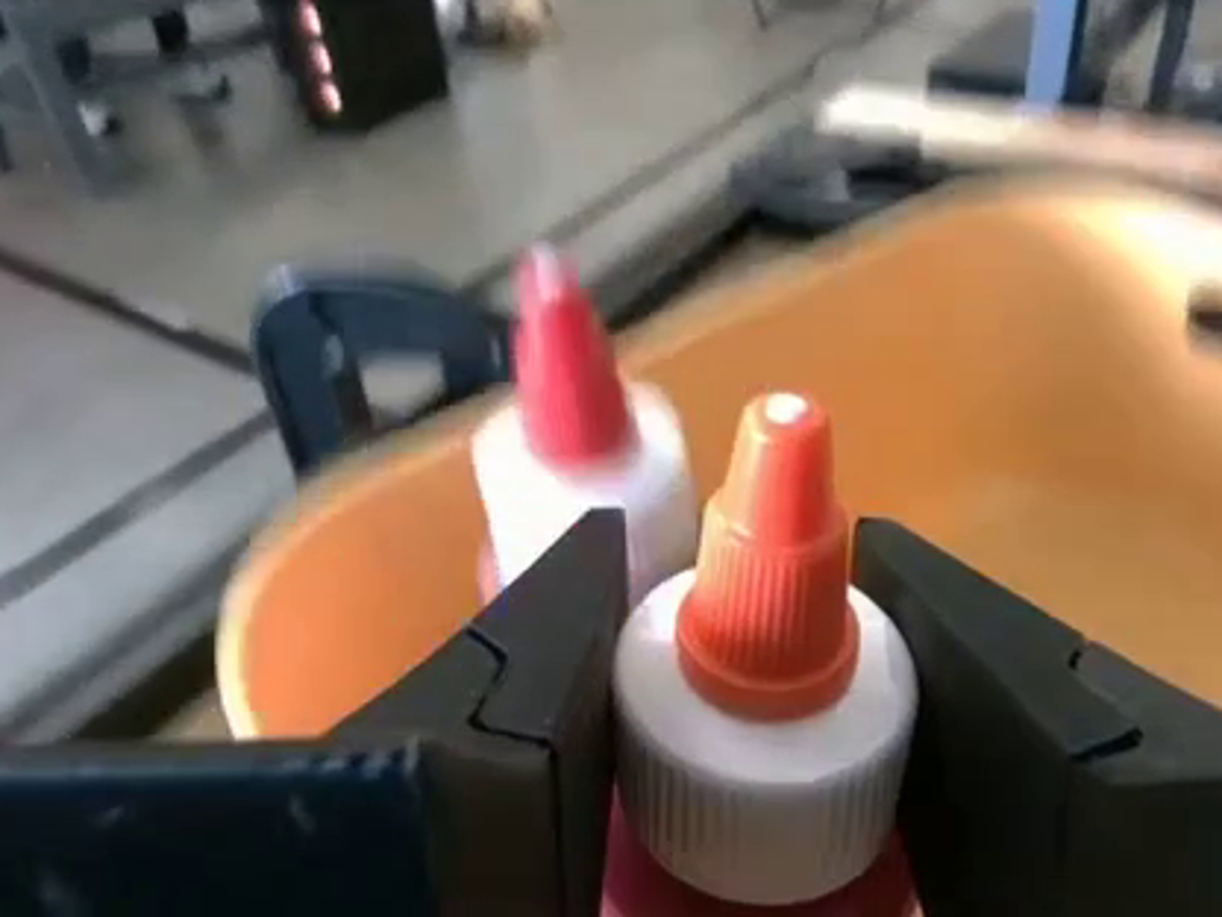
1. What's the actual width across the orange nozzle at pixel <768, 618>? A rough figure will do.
11 mm
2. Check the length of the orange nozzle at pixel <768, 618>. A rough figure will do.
26 mm
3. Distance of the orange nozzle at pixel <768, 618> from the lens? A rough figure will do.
73 mm
